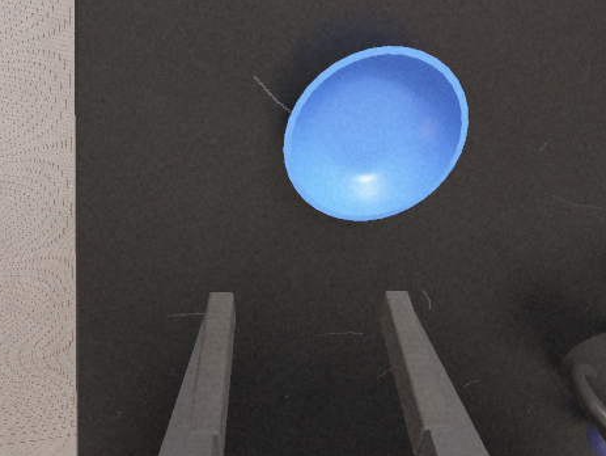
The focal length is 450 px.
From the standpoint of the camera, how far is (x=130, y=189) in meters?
0.225

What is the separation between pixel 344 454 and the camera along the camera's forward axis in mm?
418

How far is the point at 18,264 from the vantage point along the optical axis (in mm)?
1347

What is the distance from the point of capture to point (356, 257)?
0.903 feet

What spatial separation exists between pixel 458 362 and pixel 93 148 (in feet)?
0.987

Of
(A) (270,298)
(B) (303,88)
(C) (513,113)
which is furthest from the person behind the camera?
(A) (270,298)

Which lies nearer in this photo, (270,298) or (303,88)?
(303,88)

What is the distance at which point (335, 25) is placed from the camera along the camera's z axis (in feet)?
0.636

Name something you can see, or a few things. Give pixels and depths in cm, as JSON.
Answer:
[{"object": "bowl", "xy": [376, 133], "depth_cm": 22.3}]

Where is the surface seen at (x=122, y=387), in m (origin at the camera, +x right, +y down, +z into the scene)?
(-0.127, 0.111, 0.314)

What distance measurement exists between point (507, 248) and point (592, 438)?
0.905 feet

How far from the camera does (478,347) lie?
1.149 feet

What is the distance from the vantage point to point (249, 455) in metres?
0.395

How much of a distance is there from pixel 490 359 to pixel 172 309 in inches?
9.84

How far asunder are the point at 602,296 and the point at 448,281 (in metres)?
0.129

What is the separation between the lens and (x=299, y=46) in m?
0.197

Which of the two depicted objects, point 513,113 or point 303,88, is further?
point 513,113

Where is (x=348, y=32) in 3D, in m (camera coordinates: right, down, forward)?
(0.020, -0.085, 0.196)
